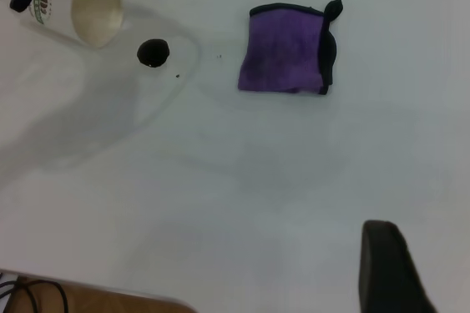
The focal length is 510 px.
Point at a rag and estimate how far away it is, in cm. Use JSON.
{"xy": [284, 60], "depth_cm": 57.9}
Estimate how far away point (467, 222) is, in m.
0.485
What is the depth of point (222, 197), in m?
0.510
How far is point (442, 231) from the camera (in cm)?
48.2
